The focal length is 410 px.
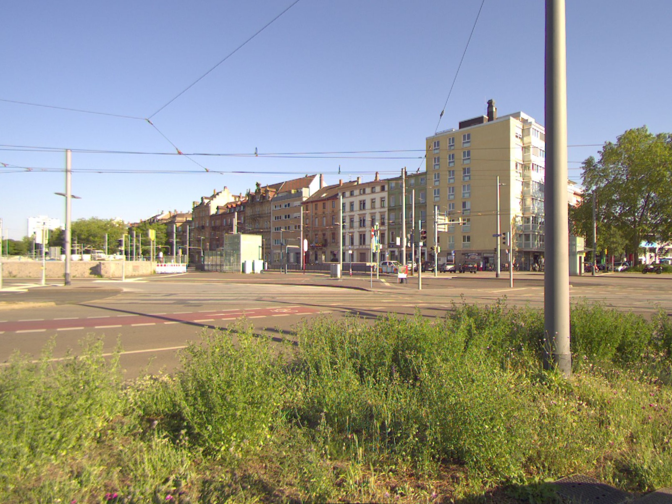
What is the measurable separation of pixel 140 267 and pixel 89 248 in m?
19.0

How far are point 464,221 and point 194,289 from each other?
2188 inches

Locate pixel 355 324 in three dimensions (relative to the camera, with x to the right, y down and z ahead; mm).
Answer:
(454, 1597, 9516)

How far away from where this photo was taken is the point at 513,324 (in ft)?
22.2

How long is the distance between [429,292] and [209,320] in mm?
10582

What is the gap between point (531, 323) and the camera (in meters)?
6.66

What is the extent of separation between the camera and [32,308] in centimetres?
1223

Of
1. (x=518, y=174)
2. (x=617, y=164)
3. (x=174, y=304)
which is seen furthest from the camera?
(x=518, y=174)

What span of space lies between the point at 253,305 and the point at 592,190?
65188 mm

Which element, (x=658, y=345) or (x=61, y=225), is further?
(x=61, y=225)

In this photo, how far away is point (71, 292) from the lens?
18665 mm

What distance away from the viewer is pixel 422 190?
242 feet

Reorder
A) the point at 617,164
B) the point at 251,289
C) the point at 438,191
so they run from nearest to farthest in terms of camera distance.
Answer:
1. the point at 251,289
2. the point at 617,164
3. the point at 438,191

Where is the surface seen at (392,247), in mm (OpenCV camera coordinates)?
(10960, -861, 79156)

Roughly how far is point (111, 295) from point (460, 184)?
60.6 metres

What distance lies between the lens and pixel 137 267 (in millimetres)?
41046

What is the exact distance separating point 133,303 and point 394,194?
6878 cm

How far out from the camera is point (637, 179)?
174 ft

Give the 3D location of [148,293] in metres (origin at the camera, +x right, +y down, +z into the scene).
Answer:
(-7.85, 1.68, 17.90)

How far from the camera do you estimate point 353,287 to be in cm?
2055

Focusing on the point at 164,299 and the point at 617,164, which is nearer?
the point at 164,299

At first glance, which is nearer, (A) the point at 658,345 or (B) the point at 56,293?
(A) the point at 658,345

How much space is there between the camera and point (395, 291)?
1883 centimetres
